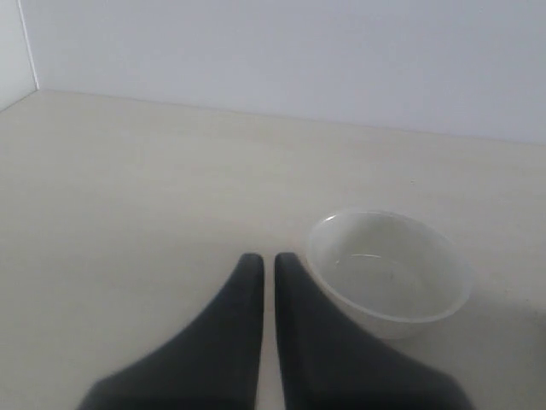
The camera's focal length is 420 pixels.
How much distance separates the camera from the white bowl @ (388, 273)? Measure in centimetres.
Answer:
38.5 cm
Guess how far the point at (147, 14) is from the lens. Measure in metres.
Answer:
0.624 m
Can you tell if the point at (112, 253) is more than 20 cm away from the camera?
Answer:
Yes
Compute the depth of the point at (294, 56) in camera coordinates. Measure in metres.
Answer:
0.636 m
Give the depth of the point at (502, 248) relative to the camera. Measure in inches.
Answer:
17.2 in
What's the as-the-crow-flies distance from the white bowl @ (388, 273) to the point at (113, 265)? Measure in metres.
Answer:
0.249 m
